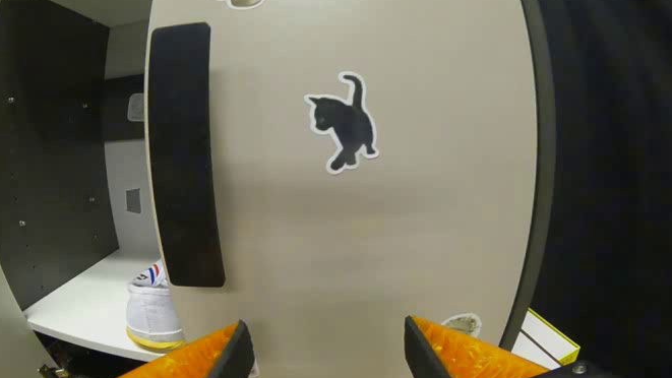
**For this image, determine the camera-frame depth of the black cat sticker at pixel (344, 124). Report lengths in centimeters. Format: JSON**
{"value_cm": 18.9}

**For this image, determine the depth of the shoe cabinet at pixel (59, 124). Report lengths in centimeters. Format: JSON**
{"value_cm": 35.8}

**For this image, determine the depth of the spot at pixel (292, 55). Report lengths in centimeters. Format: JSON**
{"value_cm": 17.7}

